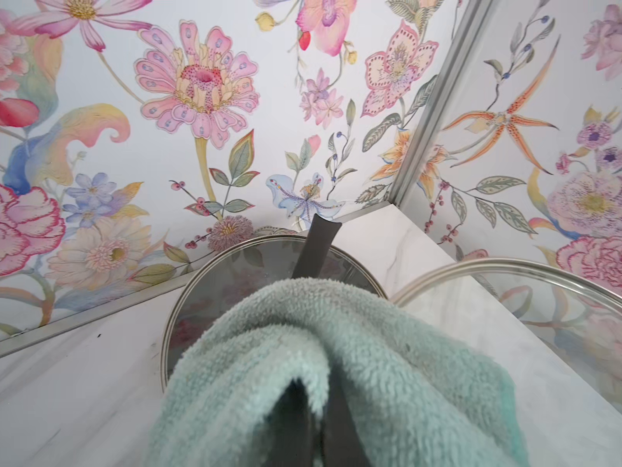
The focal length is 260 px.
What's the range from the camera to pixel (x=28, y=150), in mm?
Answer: Roughly 284 mm
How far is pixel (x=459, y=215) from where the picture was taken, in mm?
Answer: Roughly 618 mm
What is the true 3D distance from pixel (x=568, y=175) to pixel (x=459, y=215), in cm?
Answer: Roughly 20.9 cm
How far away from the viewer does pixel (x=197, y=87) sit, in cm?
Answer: Roughly 33.2 cm
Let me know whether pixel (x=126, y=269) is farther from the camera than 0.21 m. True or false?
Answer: True
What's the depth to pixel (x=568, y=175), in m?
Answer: Roughly 0.433 m
